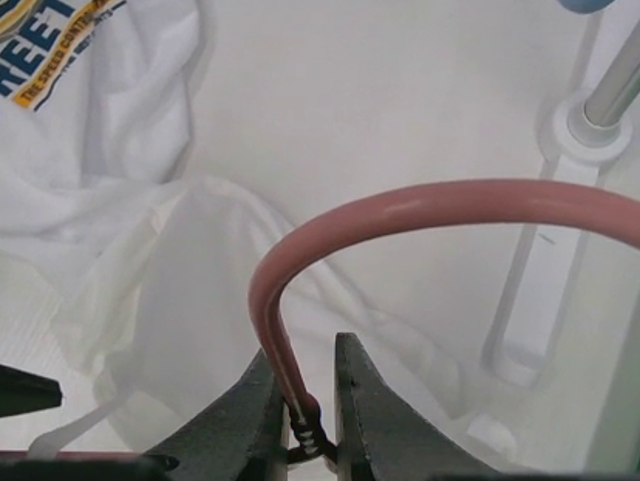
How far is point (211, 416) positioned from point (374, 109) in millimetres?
386

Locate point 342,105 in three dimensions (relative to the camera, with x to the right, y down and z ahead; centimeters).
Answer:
(1.7, -10.0, 45.5)

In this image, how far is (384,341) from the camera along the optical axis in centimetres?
40.2

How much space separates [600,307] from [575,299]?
1.7 centimetres

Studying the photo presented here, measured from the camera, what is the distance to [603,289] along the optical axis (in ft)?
1.348

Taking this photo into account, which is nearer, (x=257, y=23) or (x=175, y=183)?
(x=175, y=183)

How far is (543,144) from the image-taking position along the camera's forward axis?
43.6cm

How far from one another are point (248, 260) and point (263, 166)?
0.073m

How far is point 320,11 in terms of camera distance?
47.8cm

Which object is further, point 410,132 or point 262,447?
point 410,132

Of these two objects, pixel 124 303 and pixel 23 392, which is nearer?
pixel 23 392

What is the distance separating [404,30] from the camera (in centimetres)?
47.1

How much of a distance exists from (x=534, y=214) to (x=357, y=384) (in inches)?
2.00

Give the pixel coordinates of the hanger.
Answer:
[486,204]

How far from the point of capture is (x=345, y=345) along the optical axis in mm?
132

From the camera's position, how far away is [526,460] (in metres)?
0.382

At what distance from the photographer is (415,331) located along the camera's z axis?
0.403m

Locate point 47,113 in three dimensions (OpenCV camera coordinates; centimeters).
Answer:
(-17.8, -8.2, 39.9)
